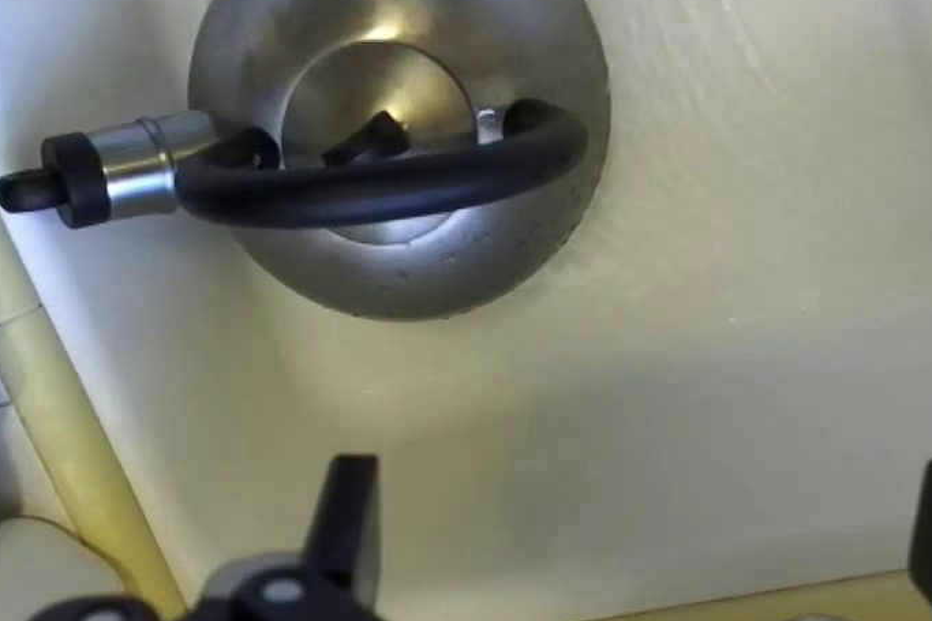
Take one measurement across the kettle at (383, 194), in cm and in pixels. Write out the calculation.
Physical span ≈ 16.8 cm
Opposite edges: (209, 6), (483, 302)
Apparent span = √((483 − 209)² + (302 − 6)²) = 403 px
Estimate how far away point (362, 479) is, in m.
0.15
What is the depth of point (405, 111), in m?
0.37
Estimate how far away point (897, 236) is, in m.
0.50
